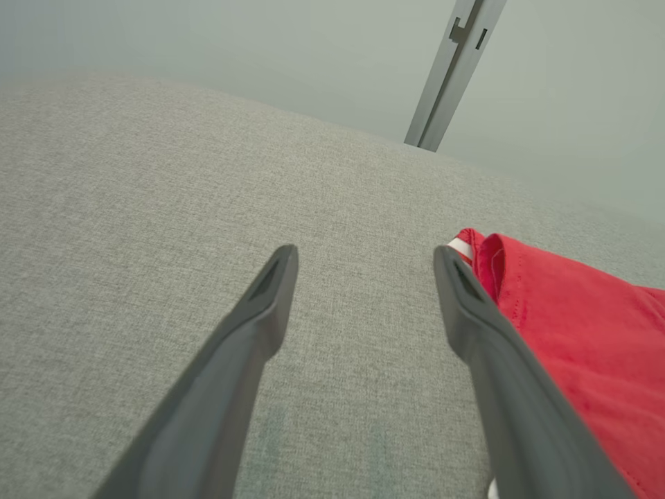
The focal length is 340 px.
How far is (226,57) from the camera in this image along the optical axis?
629 millimetres

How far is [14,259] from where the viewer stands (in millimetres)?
182

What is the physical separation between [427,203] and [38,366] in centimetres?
27.9

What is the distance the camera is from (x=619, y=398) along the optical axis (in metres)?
0.165

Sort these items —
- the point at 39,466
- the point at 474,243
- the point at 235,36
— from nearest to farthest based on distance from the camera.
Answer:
the point at 39,466 → the point at 474,243 → the point at 235,36

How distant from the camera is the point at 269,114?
38.5cm

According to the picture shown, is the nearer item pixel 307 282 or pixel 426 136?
pixel 307 282

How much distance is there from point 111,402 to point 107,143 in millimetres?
209

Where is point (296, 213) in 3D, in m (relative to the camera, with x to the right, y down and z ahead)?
(-0.025, -0.028, 0.251)

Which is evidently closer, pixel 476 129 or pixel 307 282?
pixel 307 282

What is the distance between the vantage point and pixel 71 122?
0.286 meters

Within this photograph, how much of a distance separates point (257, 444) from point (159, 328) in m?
0.074

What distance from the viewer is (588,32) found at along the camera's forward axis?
55.2 centimetres

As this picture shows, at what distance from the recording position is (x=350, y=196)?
0.282 m

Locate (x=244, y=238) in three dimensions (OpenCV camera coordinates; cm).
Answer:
(-5.6, -0.8, 22.4)

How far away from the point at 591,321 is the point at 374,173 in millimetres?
212

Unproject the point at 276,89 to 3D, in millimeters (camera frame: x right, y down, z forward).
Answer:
(-108, -322, 664)

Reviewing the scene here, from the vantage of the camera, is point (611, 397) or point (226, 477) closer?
point (226, 477)

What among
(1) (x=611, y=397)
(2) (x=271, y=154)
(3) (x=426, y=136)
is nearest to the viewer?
(1) (x=611, y=397)

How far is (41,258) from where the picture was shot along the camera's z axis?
0.610ft

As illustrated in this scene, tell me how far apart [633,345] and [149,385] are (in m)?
0.266

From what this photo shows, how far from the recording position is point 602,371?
179mm

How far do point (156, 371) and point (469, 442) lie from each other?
153mm
